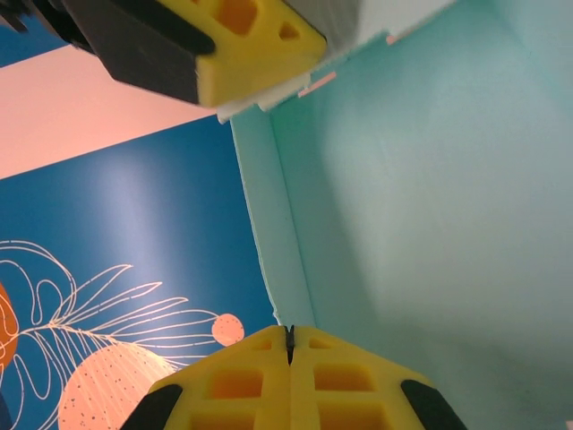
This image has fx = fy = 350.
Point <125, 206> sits 387 millimetres from the camera.
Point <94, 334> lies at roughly 395 millimetres from the camera.
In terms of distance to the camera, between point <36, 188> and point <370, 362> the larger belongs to point <36, 188>.
